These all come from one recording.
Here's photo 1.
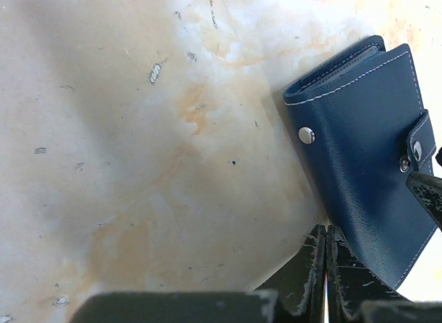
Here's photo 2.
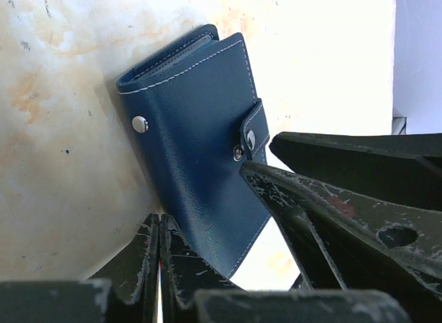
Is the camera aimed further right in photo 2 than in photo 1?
yes
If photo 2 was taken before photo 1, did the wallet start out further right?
no
